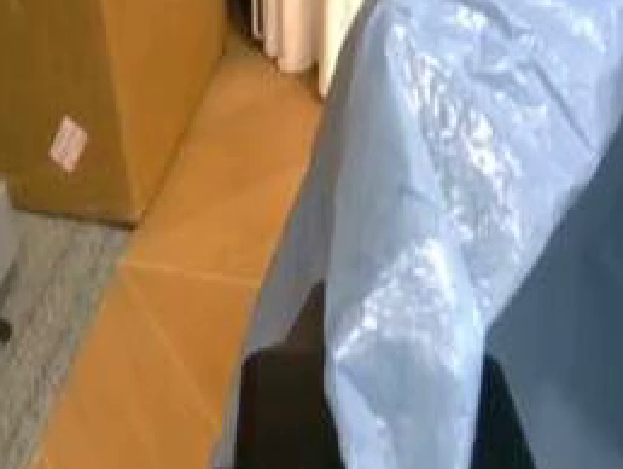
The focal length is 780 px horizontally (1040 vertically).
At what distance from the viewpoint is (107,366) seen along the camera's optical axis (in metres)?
0.73

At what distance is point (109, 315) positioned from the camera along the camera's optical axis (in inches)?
30.38

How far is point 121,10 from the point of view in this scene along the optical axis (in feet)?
2.50

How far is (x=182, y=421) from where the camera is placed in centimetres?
68.8

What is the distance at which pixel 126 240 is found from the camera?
84.1cm

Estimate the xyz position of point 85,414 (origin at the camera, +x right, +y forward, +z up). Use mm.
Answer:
(-206, 692, -123)

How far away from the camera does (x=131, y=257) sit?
0.83 m

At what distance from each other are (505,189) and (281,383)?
39 millimetres

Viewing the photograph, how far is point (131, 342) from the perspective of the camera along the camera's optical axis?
750 mm

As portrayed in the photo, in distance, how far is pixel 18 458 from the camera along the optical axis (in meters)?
0.66

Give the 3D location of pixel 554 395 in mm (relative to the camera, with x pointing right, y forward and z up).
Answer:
(77, 246, -39)

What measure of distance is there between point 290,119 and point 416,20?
2.891ft

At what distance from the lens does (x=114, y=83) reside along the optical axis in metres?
0.77

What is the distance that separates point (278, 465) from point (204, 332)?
66.4 centimetres

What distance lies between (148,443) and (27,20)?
13.04 inches

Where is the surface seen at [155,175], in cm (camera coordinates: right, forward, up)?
(-17.8, 88.2, 4.9)

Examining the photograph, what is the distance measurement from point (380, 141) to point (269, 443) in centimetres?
3.5
